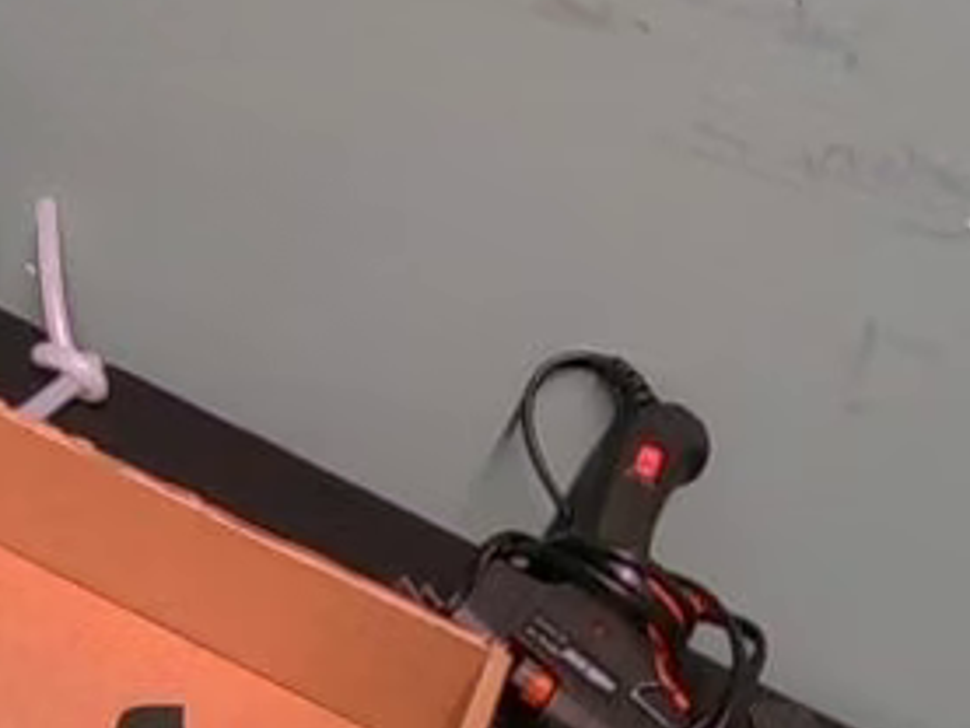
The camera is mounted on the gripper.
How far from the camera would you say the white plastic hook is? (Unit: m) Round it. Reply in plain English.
The white plastic hook has a depth from the camera of 0.43 m.
